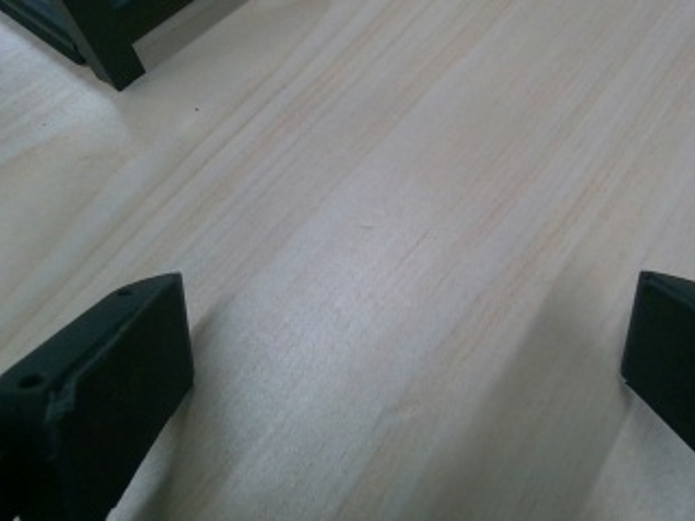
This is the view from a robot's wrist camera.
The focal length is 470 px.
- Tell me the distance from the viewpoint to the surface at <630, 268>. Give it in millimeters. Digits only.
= 150
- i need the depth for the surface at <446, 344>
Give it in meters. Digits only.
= 0.142
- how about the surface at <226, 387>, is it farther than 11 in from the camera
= No.
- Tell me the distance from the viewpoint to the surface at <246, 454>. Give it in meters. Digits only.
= 0.130
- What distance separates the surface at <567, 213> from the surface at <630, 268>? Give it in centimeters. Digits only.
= 2.7
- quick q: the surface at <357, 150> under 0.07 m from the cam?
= No.
